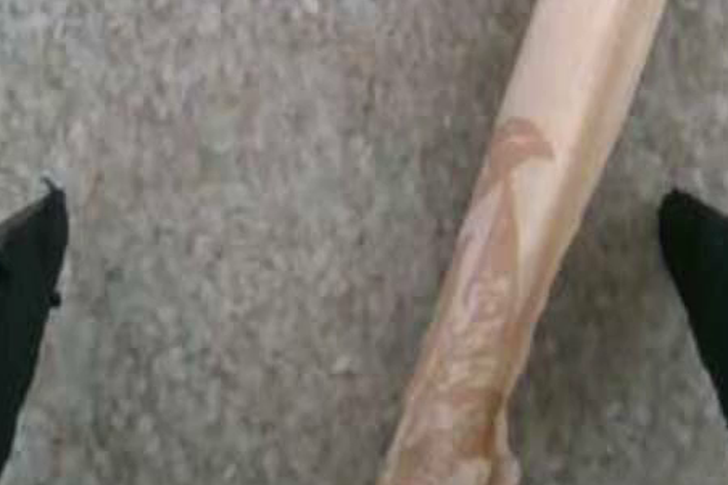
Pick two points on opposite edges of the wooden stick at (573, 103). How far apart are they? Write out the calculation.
True span ~ 1.7 cm
Edge pixels: (510, 82), (621, 120)
Span in pixels = sqrt((621 - 510)**2 + (120 - 82)**2) = 117 px
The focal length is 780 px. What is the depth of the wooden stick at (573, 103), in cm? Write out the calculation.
Distance = focal length * true span / span in pixels = 780 * 1.7 / 117 = 11.3 cm
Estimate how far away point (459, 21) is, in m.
0.130
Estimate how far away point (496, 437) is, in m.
0.108
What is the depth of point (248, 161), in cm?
13.1
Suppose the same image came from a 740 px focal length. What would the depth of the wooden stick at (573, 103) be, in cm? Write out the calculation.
Distance = focal length * true span / span in pixels = 740 * 1.7 / 117 = 10.8 cm
